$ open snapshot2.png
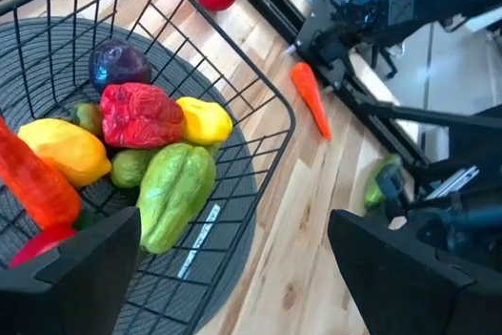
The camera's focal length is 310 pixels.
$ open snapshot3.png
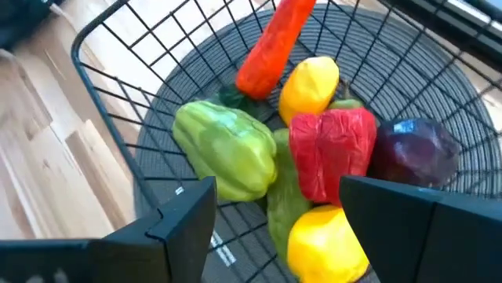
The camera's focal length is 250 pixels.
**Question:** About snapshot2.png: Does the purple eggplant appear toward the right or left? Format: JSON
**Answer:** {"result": "left"}

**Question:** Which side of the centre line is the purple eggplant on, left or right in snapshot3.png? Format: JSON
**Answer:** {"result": "right"}

